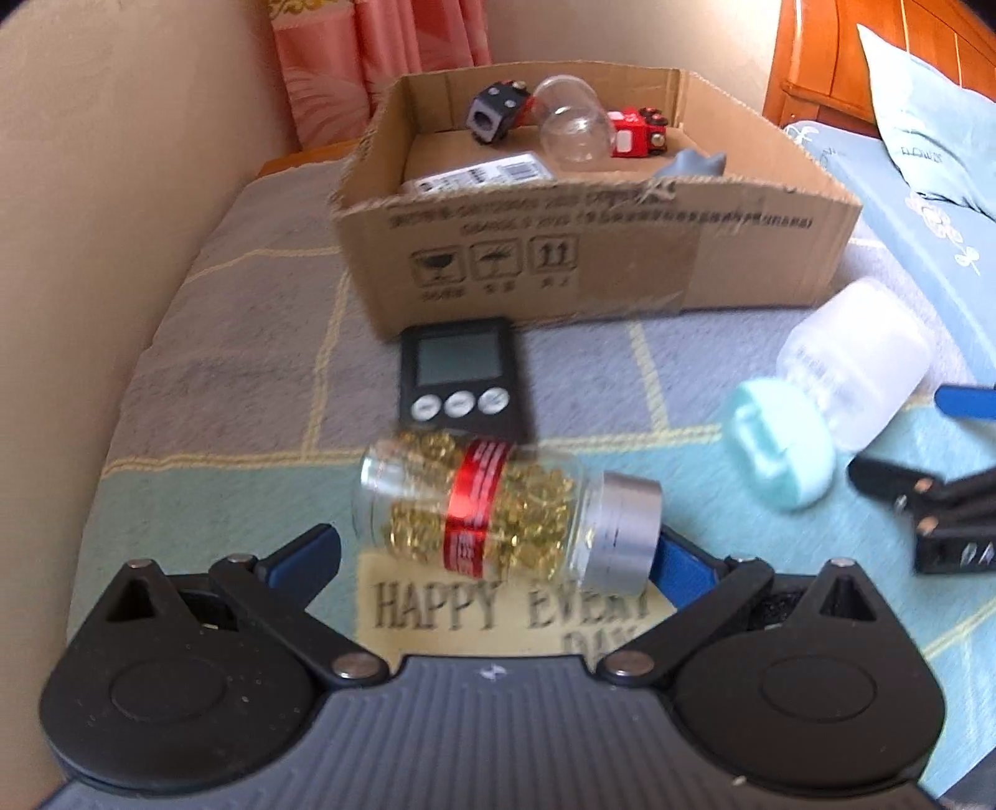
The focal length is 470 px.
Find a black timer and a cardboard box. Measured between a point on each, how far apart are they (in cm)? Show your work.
Black timer: at (461, 381), depth ≈ 19.5 cm
Cardboard box: at (607, 243), depth ≈ 17.9 cm
Offset in the image plane ≈ 8.3 cm
Depth offset = 19.5 − 17.9 = 1.6 cm
Total distance = √(offset in the image plane² + depth offset²) = √(8.3² + 1.6²) = 8.5 cm
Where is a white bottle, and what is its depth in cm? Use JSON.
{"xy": [859, 356], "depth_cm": 15.2}
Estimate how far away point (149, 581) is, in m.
0.07
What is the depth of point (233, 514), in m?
0.18
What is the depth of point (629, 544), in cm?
12.1
